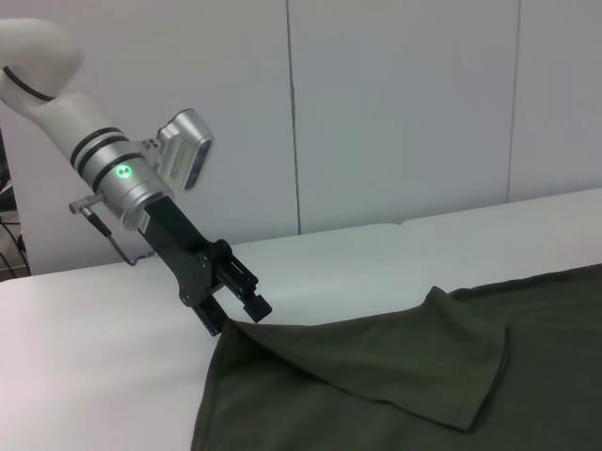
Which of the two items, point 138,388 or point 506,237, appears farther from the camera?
point 506,237

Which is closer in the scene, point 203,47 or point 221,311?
point 221,311

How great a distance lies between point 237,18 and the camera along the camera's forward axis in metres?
0.810

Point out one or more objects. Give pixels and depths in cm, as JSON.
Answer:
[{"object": "shirt", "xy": [375, 377], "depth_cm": 48.6}, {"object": "pale panelled wall", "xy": [404, 104], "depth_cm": 92.2}]

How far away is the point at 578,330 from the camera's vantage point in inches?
21.74

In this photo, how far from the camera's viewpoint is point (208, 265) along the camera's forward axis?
48.0 centimetres

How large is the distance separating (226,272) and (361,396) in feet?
0.497

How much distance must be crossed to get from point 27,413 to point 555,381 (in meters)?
0.436

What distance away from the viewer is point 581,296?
625 mm

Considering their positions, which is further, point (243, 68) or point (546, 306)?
point (243, 68)

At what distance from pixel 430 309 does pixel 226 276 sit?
0.228 meters

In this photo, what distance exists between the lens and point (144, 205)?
504 millimetres

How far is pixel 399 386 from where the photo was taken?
0.471m

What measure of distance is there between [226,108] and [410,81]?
11.78 inches

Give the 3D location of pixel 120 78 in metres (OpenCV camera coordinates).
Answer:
(-0.254, -0.205, 0.788)

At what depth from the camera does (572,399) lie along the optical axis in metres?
0.444

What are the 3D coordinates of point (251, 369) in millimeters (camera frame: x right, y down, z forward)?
(-49, 127, 509)

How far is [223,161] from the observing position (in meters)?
0.864
